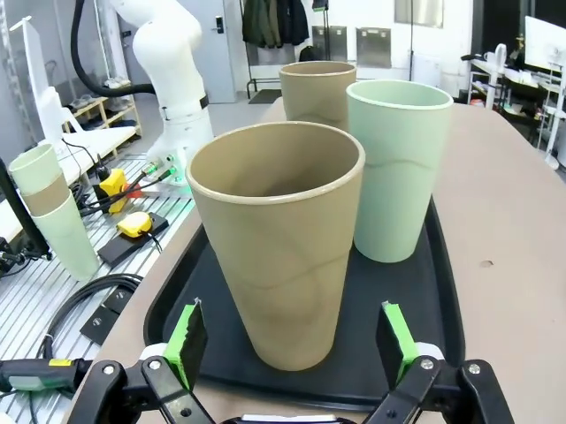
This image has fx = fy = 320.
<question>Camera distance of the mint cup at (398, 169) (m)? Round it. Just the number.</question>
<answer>0.23</answer>
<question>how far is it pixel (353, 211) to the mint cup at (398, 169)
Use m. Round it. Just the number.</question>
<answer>0.11</answer>
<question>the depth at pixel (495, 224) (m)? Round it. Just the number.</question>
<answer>0.33</answer>
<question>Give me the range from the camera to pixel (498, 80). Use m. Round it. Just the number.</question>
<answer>2.15</answer>
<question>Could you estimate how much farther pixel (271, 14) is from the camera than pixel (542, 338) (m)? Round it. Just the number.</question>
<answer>2.90</answer>
